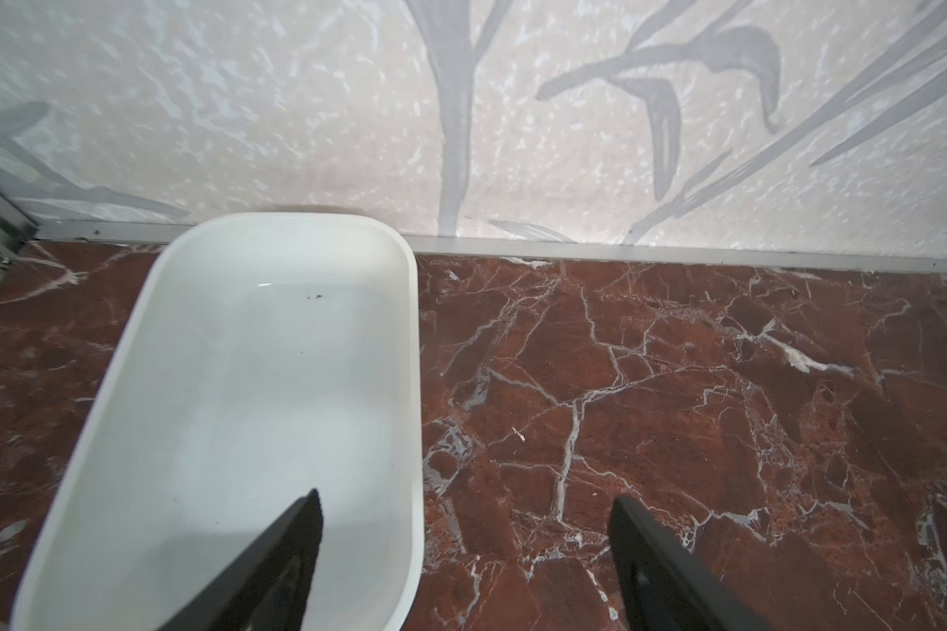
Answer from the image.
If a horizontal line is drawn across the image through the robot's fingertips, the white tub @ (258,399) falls above it.
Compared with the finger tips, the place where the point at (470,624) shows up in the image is lower.
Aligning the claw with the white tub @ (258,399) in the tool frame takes 14.8 cm left and 7.8 cm down.
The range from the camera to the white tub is 25.4 cm.
